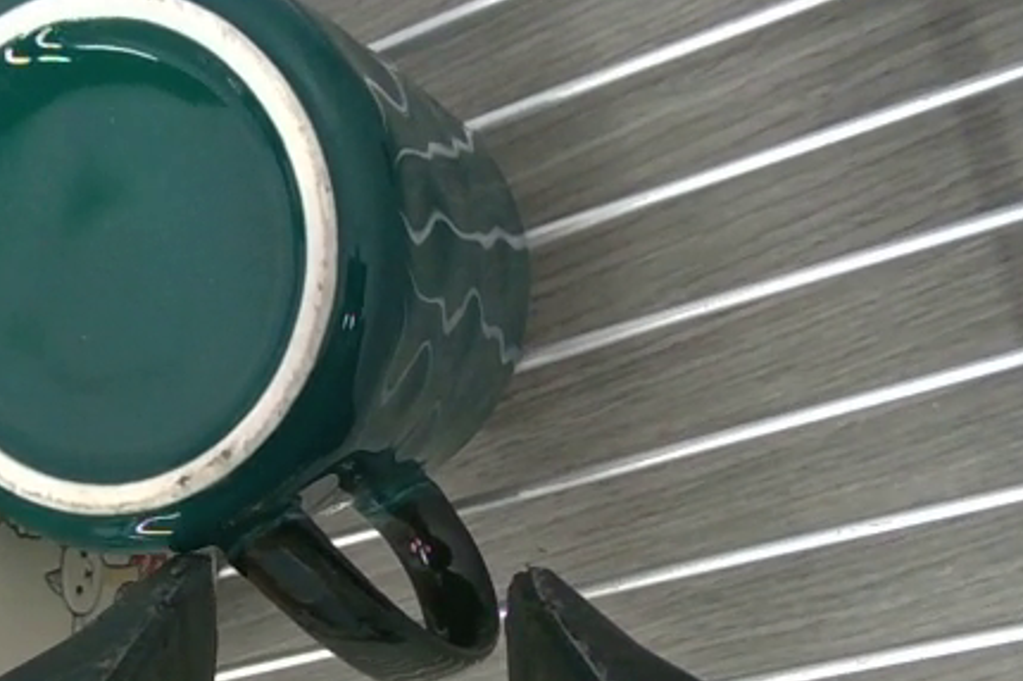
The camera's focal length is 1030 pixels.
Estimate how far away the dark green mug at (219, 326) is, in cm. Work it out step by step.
Physical span ≈ 7.3 cm
Endpoints: (124, 548), (344, 36)
Span in the image = √((344 − 124)² + (548 − 36)²) = 557 px
Depth = focal length × physical span / span in the image = 1030 × 7.3 / 557 = 13.5 cm
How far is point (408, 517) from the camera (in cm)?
16.6
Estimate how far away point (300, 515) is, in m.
0.15
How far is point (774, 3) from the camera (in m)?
0.22
